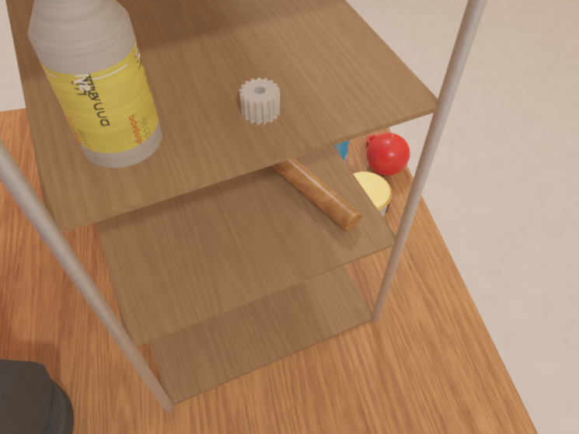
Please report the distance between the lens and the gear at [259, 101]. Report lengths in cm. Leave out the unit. 36.0
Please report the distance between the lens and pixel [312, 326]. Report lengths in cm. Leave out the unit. 69.0
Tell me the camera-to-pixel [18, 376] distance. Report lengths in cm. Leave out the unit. 50.7
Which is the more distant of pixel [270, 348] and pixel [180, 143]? pixel [270, 348]
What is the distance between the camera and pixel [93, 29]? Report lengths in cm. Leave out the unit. 27.3
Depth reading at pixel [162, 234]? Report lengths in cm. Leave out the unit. 54.8
